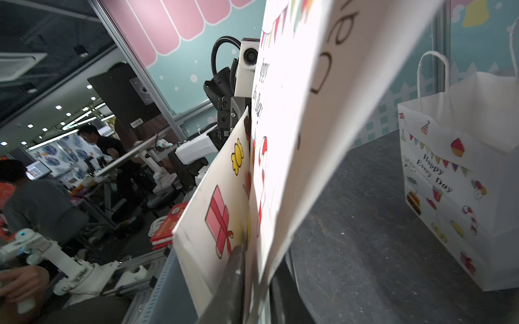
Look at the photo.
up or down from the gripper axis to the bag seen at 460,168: down
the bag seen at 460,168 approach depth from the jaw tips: 17.4 cm
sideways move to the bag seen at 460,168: 30.3 cm to the right
